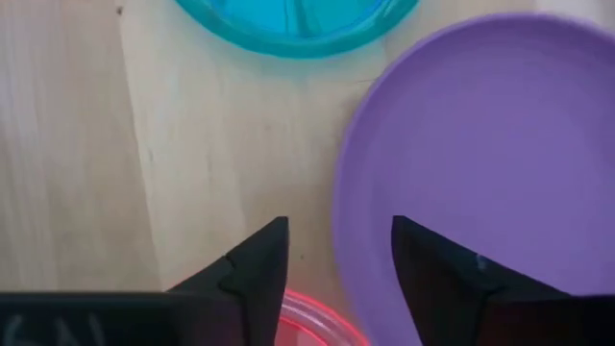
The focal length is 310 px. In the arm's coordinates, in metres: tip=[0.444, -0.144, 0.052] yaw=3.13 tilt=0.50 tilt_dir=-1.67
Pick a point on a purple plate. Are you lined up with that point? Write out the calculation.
Purple plate: at (480, 144)
Going straight down, the gripper lands at: (324, 225)
Offset right in the image ≈ 0.083 m
Offset up in the image ≈ 0.042 m
Image right, in the arm's axes = (cos(yaw), sin(yaw)) = (cos(3.13), sin(3.13)) = (-1.000, 0.012)
Image up, in the arm's axes = (-sin(yaw), cos(yaw)) = (-0.012, -1.000)
Move = offset right × image right + offset up × image up = 0.083 × (-1.000, 0.012) + 0.042 × (-0.012, -1.000) = (-0.084, -0.041) m
Target = tip + move = (0.444, -0.144) + (-0.084, -0.041) = (0.360, -0.185) m
Distance to move = √((-0.084)² + (-0.041)²) = 0.093 m
Lined up (within 0.02 m)? 0.093 ≥ 0.02, so no
